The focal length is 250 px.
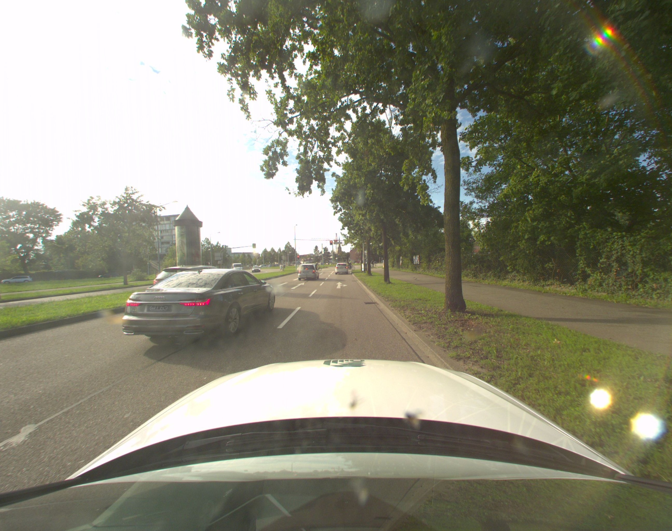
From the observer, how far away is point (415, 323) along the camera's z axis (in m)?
5.69

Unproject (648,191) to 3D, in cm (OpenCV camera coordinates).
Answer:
(977, -226, 798)

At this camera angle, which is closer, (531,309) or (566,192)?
(531,309)

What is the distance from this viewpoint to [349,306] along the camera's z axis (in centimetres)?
893

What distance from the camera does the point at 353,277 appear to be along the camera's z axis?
91.1ft

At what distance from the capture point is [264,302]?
7818mm

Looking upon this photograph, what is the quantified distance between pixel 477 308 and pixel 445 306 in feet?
4.38

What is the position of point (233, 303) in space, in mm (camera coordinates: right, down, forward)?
(-2310, 841, 5443)

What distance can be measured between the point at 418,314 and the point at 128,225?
3253 centimetres

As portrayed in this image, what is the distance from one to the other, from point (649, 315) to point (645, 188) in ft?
18.9

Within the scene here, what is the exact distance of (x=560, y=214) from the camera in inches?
378

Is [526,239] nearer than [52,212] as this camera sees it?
Yes

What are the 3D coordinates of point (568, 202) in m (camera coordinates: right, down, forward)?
(8.00, -2.14, 8.83)

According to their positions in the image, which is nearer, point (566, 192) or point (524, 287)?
point (566, 192)

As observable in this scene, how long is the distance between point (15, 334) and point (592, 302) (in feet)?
48.2

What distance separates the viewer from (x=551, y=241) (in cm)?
942

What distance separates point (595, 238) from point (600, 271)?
2.01 meters

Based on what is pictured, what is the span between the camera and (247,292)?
646 cm

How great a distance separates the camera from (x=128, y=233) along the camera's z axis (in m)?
26.9

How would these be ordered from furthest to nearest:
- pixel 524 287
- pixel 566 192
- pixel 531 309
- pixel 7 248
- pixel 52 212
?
1. pixel 52 212
2. pixel 7 248
3. pixel 524 287
4. pixel 566 192
5. pixel 531 309

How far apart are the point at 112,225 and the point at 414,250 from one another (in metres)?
30.2

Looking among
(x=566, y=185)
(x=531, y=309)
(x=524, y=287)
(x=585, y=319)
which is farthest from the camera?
(x=524, y=287)

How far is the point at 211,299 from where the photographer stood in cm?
464
